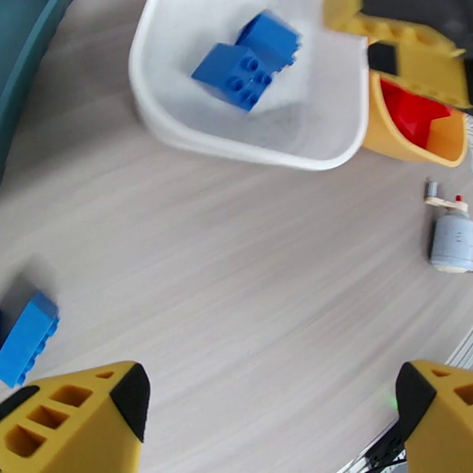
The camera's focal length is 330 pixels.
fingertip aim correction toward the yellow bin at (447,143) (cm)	right by 20.2 and up by 2.9
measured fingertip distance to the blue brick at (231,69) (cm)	17.5
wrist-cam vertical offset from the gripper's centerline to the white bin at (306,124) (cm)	up by 4.4
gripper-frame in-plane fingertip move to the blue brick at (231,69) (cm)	left by 2.0 and up by 8.8
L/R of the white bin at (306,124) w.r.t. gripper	right
